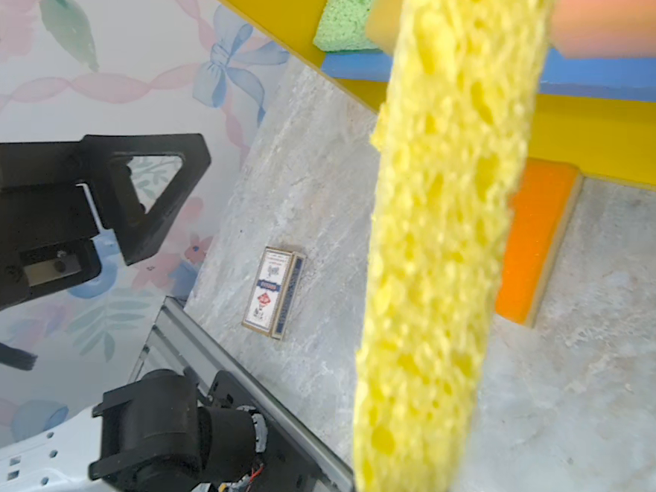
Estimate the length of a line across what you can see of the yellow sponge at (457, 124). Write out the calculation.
True size ≈ 1.7 cm
Edge pixels: (384, 111), (528, 138)
Size in pixels = √((528 − 384)² + (138 − 111)²) = 147 px
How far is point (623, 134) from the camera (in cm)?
36.3
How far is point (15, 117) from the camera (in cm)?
58.1
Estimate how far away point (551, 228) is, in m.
0.366
